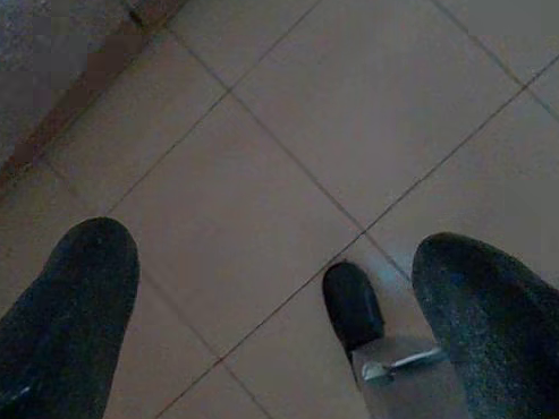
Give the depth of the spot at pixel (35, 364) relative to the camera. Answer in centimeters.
About 5.8 cm from the camera.
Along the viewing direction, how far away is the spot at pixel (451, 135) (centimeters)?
Its depth is about 68.2 cm.
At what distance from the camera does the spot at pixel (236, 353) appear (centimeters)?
The depth is 72.6 cm.
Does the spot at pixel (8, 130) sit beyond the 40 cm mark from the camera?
yes
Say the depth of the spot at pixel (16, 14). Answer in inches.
Roughly 17.7 in.
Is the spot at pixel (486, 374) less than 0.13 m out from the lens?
yes
